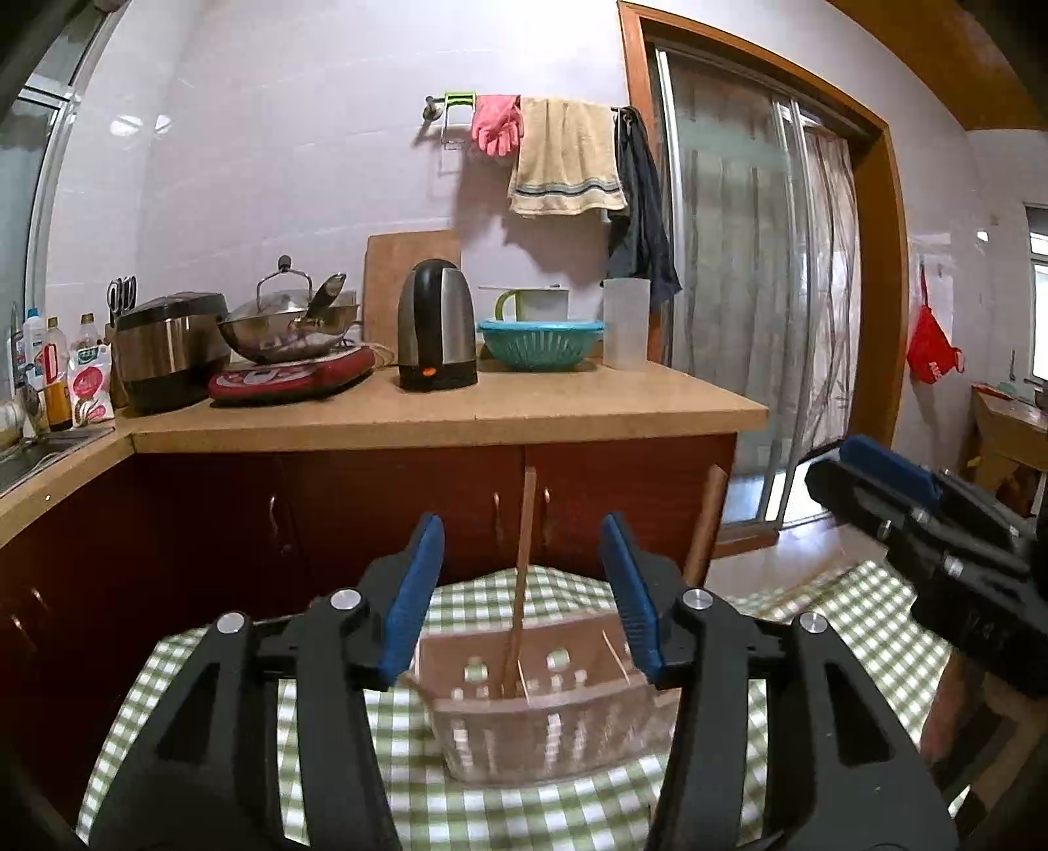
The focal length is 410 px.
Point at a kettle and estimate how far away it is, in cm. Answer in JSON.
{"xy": [438, 325], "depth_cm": 65.5}
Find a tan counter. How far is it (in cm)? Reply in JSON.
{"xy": [458, 412], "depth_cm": 56.2}
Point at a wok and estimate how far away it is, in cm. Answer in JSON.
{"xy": [289, 326], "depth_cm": 64.0}
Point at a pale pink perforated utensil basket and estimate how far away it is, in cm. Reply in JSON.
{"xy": [543, 726], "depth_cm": 18.5}
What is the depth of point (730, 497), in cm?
162.3
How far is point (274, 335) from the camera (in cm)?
64.5
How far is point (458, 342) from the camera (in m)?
0.695
